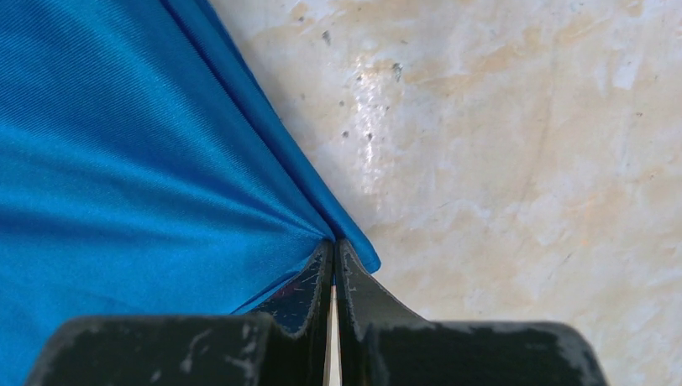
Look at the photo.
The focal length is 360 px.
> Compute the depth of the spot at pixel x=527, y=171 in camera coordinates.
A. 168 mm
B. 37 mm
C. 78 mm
A. 168 mm
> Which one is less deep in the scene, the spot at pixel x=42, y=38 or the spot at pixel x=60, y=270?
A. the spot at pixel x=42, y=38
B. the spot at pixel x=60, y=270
A. the spot at pixel x=42, y=38
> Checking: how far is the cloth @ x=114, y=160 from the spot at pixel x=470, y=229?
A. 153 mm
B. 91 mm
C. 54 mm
A. 153 mm
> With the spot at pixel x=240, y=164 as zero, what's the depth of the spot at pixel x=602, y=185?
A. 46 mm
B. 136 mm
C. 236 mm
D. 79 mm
A. 46 mm
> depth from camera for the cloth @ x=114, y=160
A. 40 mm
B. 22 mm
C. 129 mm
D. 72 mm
C. 129 mm
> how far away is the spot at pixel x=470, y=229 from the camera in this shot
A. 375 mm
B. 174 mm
B. 174 mm
